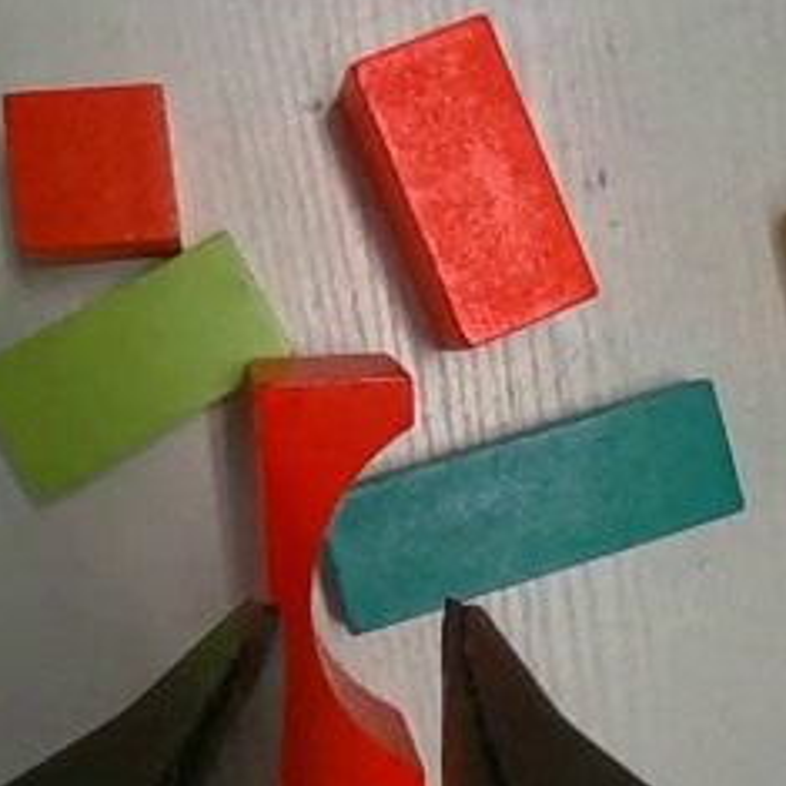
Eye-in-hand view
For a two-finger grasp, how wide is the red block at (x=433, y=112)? My estimate is 2.7 cm.
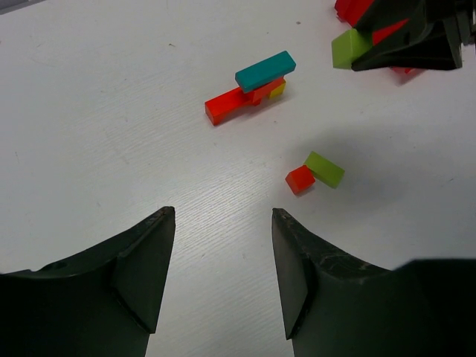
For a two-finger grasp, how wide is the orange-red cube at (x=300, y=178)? My estimate is 3.0 cm.
